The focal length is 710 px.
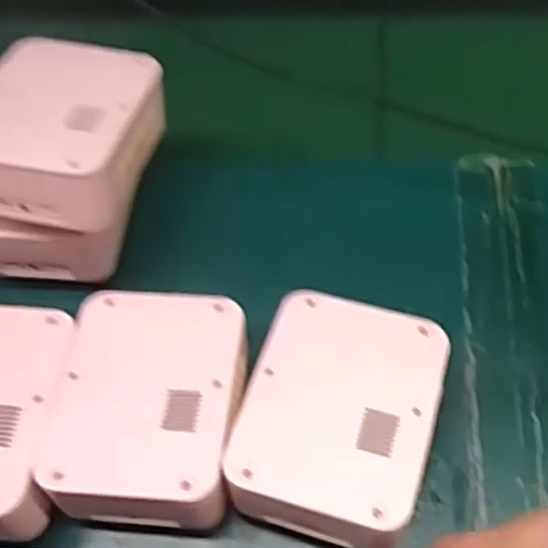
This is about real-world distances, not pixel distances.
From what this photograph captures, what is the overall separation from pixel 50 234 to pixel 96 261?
1.29 inches

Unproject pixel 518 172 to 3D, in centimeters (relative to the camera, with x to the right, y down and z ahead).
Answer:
(17.5, -7.2, 51.6)

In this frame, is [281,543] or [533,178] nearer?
[281,543]

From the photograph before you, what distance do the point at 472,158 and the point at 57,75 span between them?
0.961 ft

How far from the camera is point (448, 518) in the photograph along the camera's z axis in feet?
1.29

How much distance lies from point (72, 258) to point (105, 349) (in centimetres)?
7.9

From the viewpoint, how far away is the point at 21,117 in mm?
421

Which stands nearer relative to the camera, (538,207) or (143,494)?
(143,494)

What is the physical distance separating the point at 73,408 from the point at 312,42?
0.38 meters

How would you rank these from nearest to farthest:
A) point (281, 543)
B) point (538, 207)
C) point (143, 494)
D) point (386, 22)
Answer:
point (143, 494)
point (281, 543)
point (538, 207)
point (386, 22)

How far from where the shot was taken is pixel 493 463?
40.8 centimetres

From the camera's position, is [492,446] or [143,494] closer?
[143,494]

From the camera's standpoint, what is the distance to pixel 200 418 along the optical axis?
37.6 centimetres

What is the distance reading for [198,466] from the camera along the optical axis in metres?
0.36

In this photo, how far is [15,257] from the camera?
1.518 feet

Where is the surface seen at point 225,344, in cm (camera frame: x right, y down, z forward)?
(-2.8, 4.1, 40.5)

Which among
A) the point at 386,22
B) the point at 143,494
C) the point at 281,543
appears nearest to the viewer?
the point at 143,494

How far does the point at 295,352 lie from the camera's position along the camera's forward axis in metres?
0.40

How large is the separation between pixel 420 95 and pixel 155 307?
344mm

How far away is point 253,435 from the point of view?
371 millimetres

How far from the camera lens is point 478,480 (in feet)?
1.32

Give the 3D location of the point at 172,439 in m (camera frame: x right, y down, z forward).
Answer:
(-0.053, 0.087, 0.369)

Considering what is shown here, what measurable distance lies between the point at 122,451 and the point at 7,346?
10.1cm
